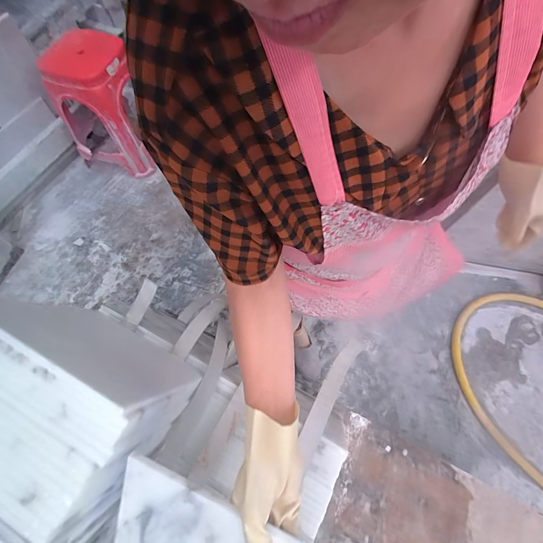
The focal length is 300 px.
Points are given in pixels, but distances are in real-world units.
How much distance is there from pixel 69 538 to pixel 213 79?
19.69 inches

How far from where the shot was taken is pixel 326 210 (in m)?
0.253

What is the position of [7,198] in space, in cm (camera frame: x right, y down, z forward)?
(-117.5, -32.3, 135.2)

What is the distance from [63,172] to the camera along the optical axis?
5.054 feet

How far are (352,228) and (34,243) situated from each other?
1.606 m

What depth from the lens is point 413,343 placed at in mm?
1215

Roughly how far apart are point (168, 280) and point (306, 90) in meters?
1.224

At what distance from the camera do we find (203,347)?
2.581 ft

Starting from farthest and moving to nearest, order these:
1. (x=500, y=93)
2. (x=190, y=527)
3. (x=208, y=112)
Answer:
(x=190, y=527)
(x=500, y=93)
(x=208, y=112)

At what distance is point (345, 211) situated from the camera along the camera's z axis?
25.6cm

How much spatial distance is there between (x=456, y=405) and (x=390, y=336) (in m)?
0.318

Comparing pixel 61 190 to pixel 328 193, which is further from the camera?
pixel 61 190

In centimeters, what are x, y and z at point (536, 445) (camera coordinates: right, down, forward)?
(92.8, 61.0, 106.5)

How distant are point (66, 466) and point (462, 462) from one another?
3.945 feet

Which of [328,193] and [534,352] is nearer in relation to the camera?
[328,193]

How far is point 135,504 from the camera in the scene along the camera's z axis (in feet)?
1.157

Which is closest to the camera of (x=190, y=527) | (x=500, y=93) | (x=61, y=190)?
(x=500, y=93)

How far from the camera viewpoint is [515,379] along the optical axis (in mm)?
1129

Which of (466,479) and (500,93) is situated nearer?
(500,93)

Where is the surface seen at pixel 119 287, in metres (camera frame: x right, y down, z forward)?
(-0.647, 0.069, 1.290)

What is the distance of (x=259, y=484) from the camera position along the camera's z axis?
299 mm

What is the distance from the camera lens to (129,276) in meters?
1.311

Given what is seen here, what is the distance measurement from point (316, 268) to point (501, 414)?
110.4 cm
